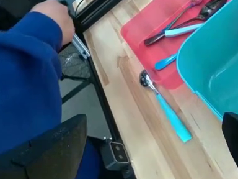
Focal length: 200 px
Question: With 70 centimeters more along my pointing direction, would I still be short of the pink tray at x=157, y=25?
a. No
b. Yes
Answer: a

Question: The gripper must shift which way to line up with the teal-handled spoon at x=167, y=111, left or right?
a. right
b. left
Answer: a

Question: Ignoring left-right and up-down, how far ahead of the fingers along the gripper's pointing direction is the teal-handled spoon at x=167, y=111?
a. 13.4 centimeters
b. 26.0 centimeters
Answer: b

